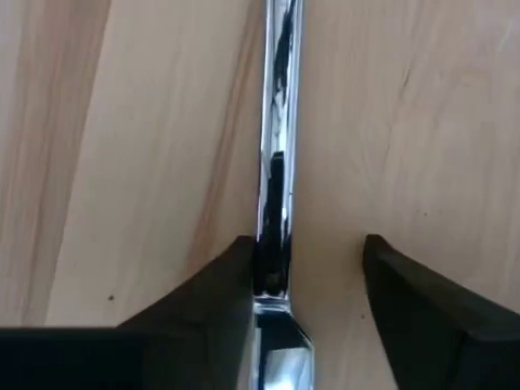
how much left or right till im lined up with the shiny handle at (275, 163)
Reply in plain English.
My estimate is 0.4 in to the left.
For the hand to aim right at the shiny handle at (275, 163), up or down according to its camera? Reply in plain English.
Up, in its own frame.
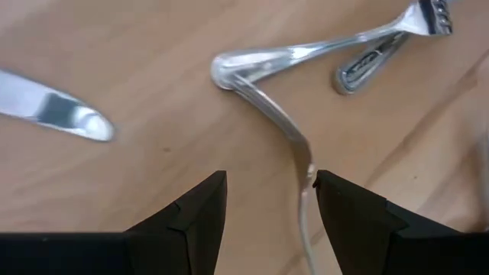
For the hand to aim right at the fork handle at (263, 99), up or down according to its camera? Reply in plain English.
Up, in its own frame.
